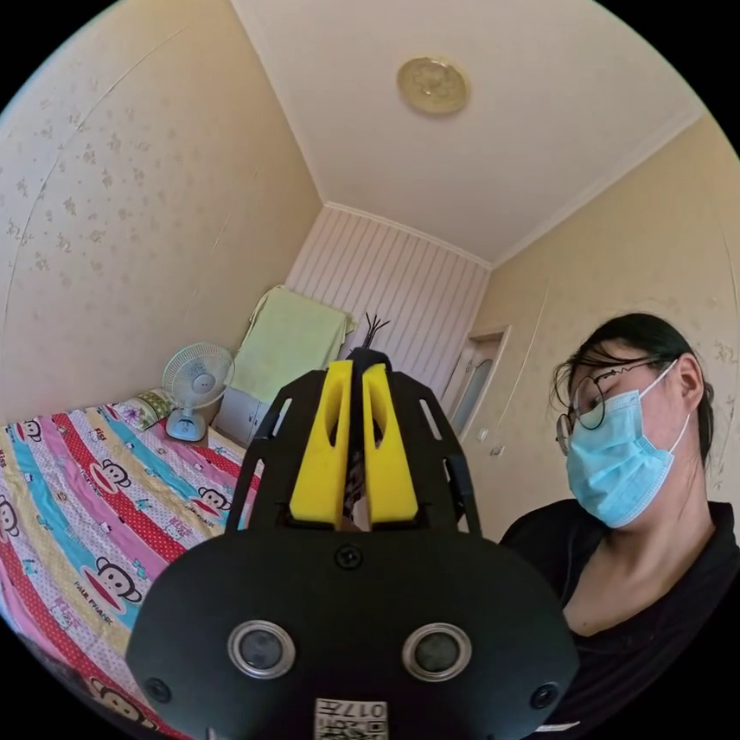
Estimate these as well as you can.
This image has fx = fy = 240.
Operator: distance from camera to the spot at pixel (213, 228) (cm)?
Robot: 131.9 centimeters
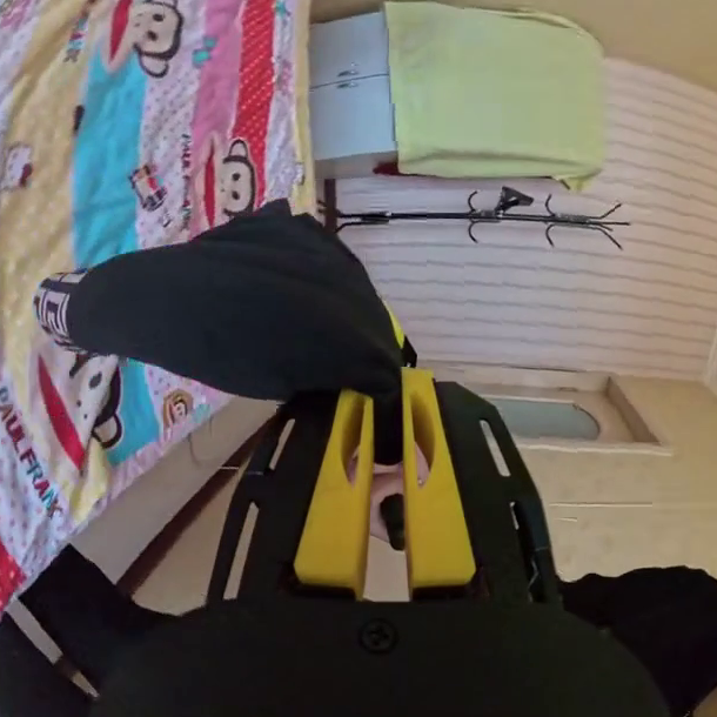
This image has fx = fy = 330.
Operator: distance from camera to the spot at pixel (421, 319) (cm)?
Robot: 231.2 centimeters
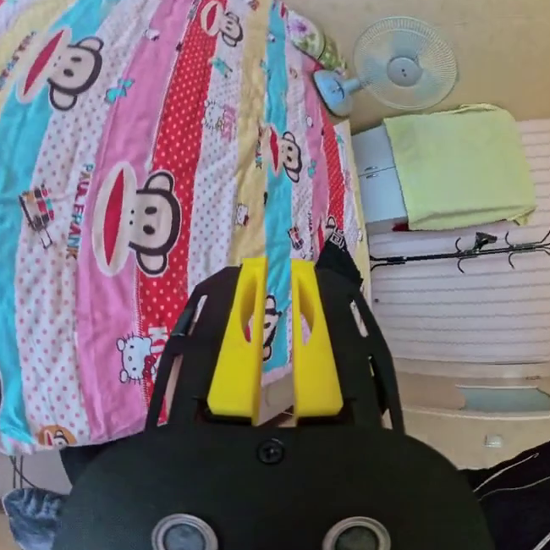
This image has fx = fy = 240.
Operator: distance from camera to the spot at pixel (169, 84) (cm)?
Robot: 41.3 centimeters
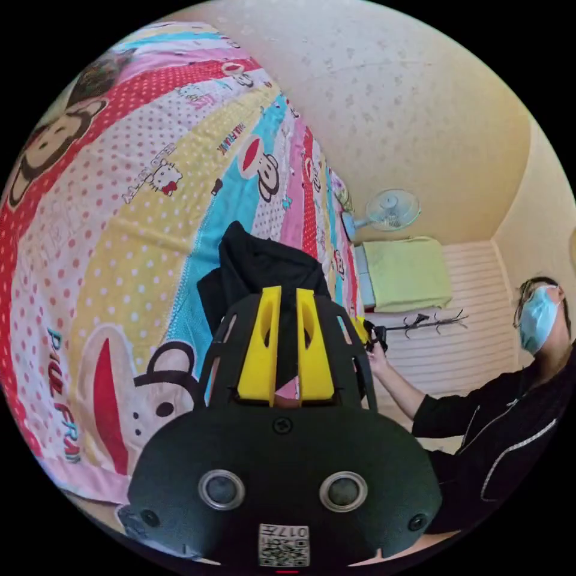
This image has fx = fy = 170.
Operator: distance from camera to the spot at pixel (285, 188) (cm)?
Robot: 48.8 centimeters
